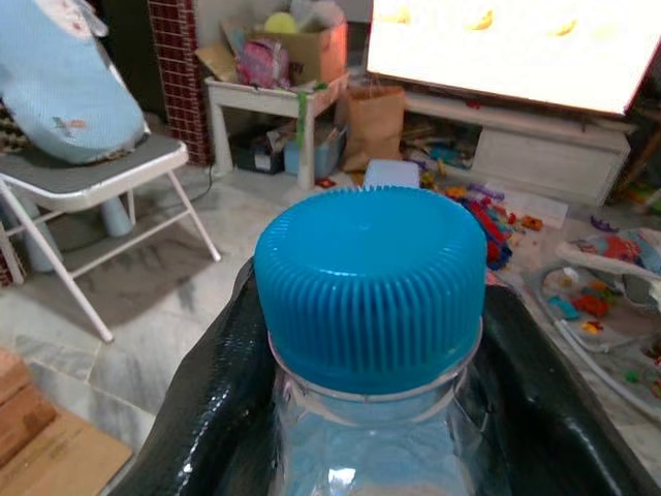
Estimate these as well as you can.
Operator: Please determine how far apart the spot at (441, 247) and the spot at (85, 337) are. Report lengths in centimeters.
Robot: roughly 127.2 cm
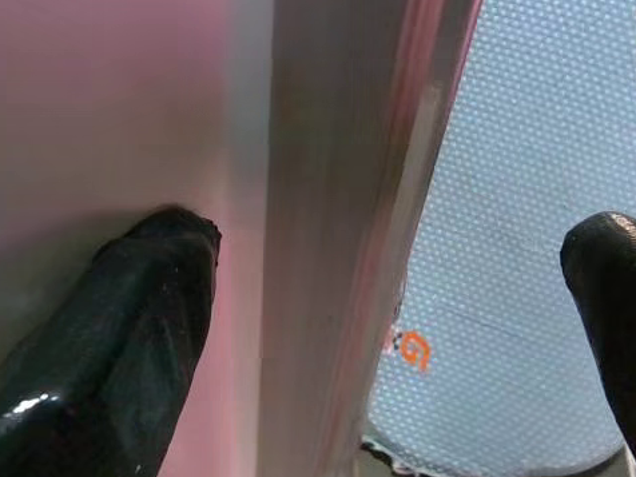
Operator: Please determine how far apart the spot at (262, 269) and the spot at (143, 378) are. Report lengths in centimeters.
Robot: roughly 6.4 cm
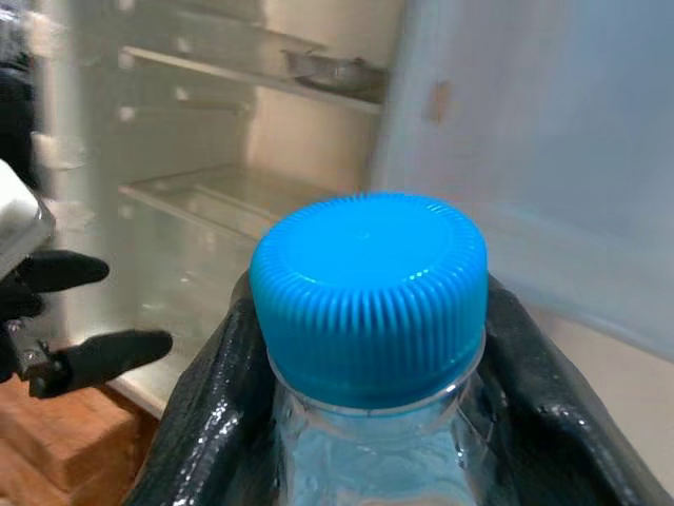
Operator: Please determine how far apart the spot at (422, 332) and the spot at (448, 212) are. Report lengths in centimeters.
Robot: roughly 2.2 cm
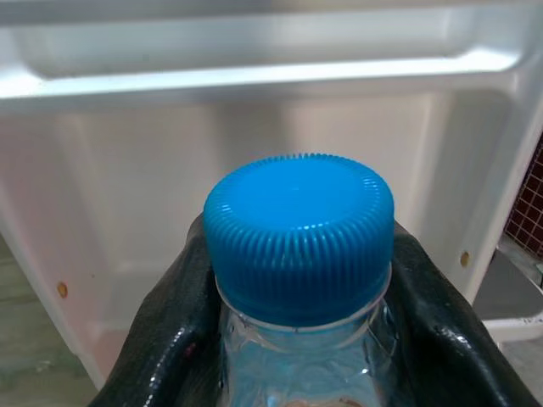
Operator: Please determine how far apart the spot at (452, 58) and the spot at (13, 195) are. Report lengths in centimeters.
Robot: roughly 30.1 cm
